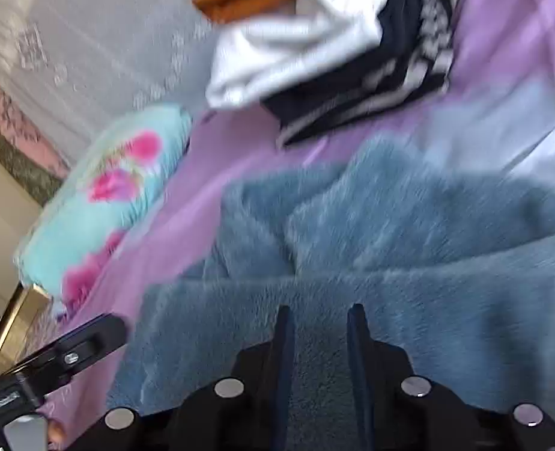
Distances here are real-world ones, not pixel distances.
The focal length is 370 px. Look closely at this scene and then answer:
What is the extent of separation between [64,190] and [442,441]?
2.423 feet

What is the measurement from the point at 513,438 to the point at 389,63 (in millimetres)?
279

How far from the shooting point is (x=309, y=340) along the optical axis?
15.7 cm

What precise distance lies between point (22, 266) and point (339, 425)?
2.107 feet

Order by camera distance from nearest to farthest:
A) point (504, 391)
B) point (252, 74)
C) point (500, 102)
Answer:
point (504, 391) → point (500, 102) → point (252, 74)

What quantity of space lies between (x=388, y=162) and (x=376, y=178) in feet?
0.04

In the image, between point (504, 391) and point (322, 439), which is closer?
point (504, 391)

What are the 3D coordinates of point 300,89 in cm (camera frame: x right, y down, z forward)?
(1.9, -12.5, 32.4)

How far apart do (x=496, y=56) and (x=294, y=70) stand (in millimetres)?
163

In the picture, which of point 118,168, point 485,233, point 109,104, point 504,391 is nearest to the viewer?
point 504,391

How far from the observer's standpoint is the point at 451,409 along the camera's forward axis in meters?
0.07

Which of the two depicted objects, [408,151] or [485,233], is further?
[408,151]

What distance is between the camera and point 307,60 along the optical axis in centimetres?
26.9

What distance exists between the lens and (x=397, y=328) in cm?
13.2

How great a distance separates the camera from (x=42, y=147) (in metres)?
1.35

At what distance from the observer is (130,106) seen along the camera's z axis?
0.84 metres

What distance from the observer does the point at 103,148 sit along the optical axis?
26.19 inches

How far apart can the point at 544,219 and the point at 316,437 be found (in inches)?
5.03

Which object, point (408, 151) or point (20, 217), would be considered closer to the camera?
point (408, 151)

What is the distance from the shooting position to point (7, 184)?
1440mm

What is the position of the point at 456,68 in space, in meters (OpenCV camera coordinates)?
(0.146, -0.133, 0.262)

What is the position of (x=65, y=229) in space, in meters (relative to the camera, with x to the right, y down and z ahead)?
(-0.363, 0.007, 0.553)

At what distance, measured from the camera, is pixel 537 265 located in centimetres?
10.5
